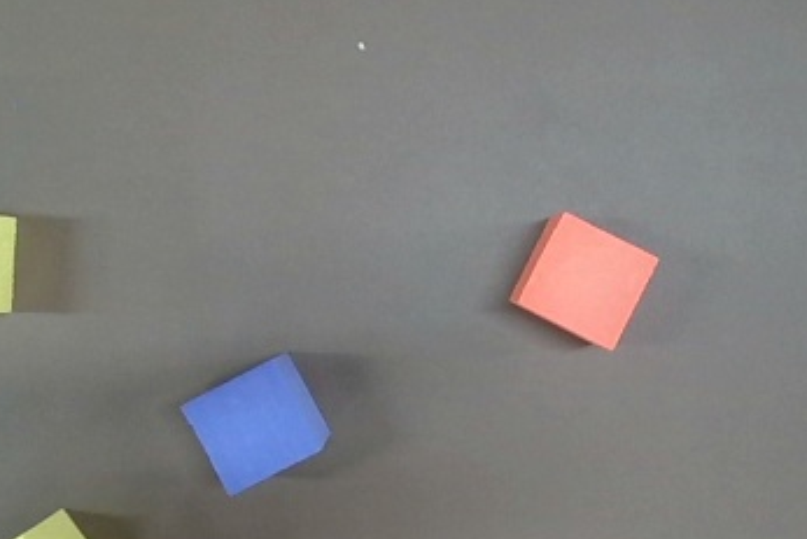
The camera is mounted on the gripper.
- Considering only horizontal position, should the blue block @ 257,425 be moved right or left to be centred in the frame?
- right
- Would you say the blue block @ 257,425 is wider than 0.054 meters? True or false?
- true
